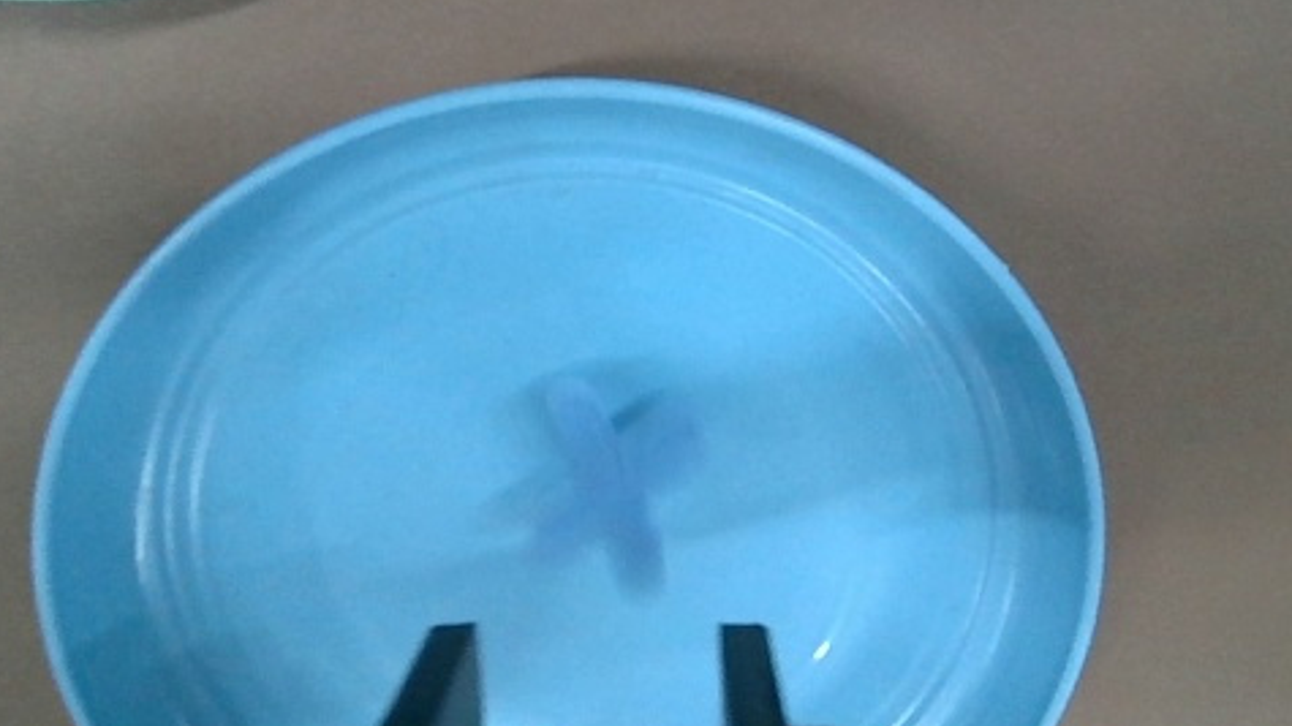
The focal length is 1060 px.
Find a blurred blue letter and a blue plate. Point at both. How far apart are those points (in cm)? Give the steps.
Blurred blue letter: pixel (597, 493), depth ≈ 21.5 cm
Blue plate: pixel (199, 452), depth ≈ 20.5 cm
Gap in the image plane ≈ 7.8 cm
Depth gap = 21.5 − 20.5 = 1.0 cm
Distance = √(gap in the image plane² + depth gap²) = √(7.8² + 1.0²) = 7.9 cm
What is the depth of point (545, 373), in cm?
20.8
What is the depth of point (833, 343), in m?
0.207
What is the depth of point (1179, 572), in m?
0.238
